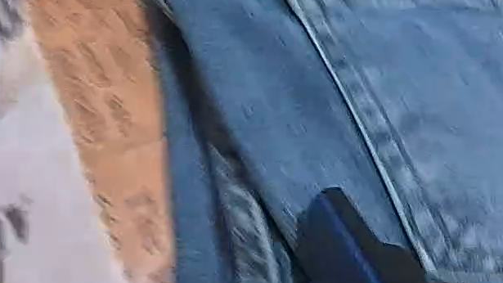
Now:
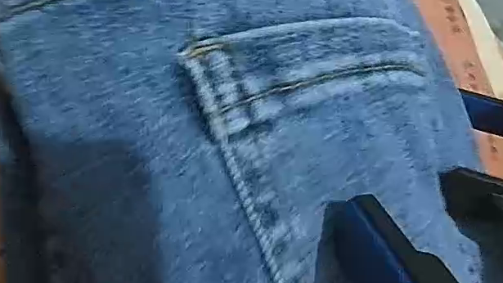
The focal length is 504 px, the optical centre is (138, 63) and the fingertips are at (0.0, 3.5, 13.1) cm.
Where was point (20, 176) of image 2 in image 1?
[178, 86]
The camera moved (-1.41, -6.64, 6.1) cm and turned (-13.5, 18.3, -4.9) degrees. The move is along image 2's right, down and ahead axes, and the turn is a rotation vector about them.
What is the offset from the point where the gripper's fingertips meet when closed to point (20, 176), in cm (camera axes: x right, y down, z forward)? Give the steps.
In image 1: (178, 86)
Lens distortion: small
With the camera's turn undone = (178, 86) rotated by (13.5, -18.3, 4.9) degrees = (16, -40)
Disparity in y = -40 − 176 = -216 px
Pixels from centre = -40 − 63 = -103 px
Depth = (focal length × move down − pixels from centre × move ahead) ÷ disparity = (504 × (-6.64) − (-103) × 6.1) ÷ (-216) = (-3346.56 − (-628.3)) ÷ (-216) = -2718.26 ÷ (-216) = 12.6 cm
Right of the camera ≈ -3.1 cm
Down from the camera ≈ 2.9 cm
Offset = (right, down, depth) − fingertips = (-3.1, 2.9, 12.6) − (0.0, 3.5, 13.1) = (-3.1, -0.6, -0.5) cm
Between the fingers? maybe
